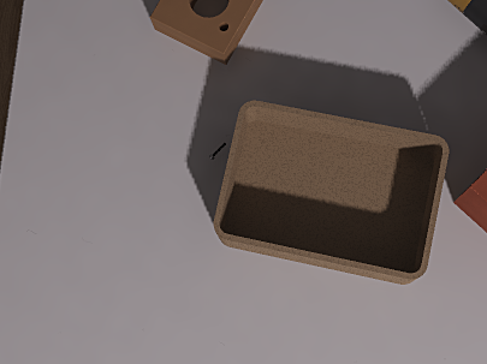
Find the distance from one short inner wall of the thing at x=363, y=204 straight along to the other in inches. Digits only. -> 7
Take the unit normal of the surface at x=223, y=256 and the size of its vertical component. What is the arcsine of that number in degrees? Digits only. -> 90
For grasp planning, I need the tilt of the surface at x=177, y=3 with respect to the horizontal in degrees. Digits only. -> 0
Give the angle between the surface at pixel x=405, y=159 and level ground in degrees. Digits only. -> 0
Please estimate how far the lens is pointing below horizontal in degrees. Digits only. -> 78
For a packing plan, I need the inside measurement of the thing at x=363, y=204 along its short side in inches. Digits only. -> 5
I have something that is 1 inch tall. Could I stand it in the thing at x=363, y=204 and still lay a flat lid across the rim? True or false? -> True.
